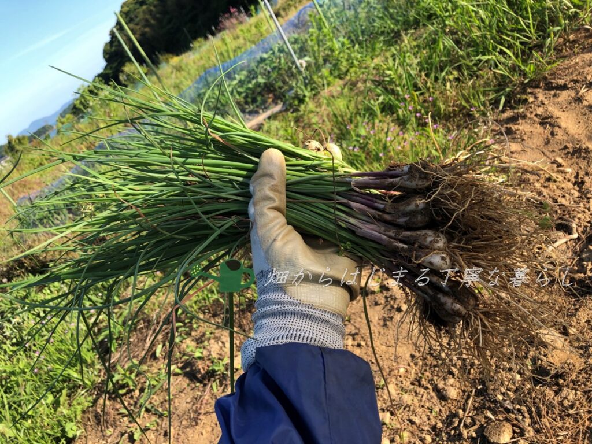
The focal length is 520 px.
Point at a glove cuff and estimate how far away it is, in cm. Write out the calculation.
Position in the image: (289, 322)
Endpoints: (252, 318), (344, 327)
Apparent size = sqrt((344 - 252)**2 + (327 - 318)**2) = 92 px
Physical size ~ 8.4 cm
Distance = focal length * physical size / apparent size = 520 * 8.4 / 92 = 47.5 cm
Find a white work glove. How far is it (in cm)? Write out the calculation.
Position in the image: (294, 257)
Endpoints: (266, 151), (312, 344)
Apparent size = sqrt((312 - 266)**2 + (344 - 151)**2) = 198 px
Physical size ~ 18.8 cm
Distance = focal length * physical size / apparent size = 520 * 18.8 / 198 = 49.4 cm
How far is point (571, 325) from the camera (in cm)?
57.2
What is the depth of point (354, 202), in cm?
52.9
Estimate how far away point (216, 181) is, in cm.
53.6
